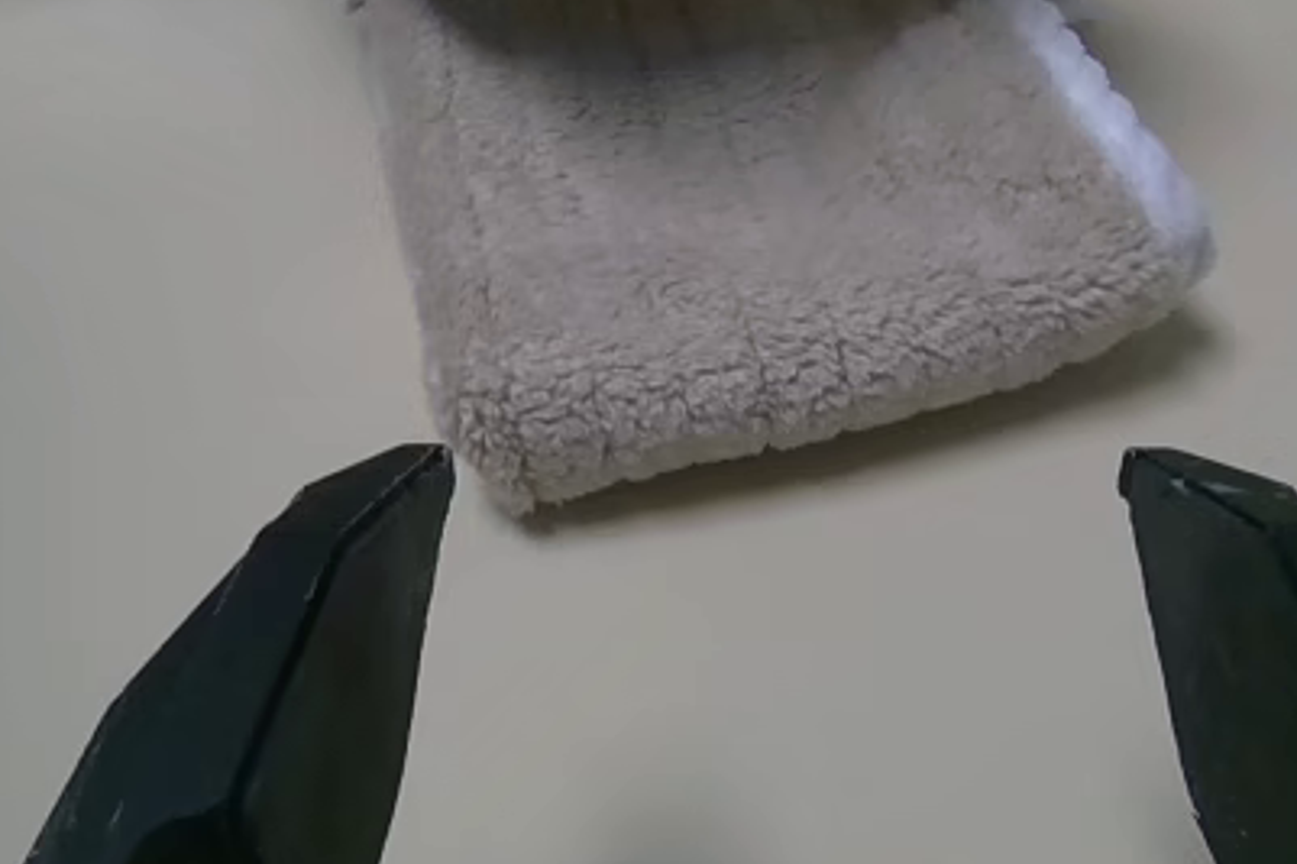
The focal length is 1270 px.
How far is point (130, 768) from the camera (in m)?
0.076
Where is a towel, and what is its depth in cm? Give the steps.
Pixel: (764, 169)
Endpoints: (407, 239), (1117, 97)
Apparent span = sqrt((1117 - 407)^2 + (239 - 97)^2) = 724 px
Actual span: about 13.6 cm
Distance = focal length * actual span / apparent span = 1270 * 13.6 / 724 = 23.9 cm
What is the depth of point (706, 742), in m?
0.185
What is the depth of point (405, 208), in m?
0.247
